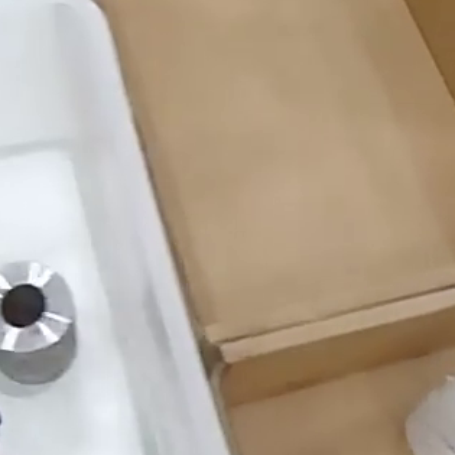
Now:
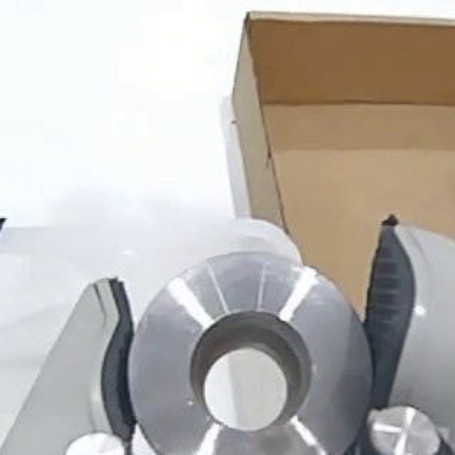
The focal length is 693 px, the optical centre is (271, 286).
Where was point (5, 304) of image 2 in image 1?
out of view
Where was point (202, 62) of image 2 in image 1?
out of view
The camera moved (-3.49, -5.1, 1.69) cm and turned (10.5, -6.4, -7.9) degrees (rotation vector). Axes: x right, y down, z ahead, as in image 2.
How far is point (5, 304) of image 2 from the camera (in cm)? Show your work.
Same point in image 1: out of view, so can't triangulate
Estimated depth ~ 29.3 cm
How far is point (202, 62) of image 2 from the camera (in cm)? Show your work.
Same point in image 1: out of view, so can't triangulate
Estimated depth ~ 46.8 cm
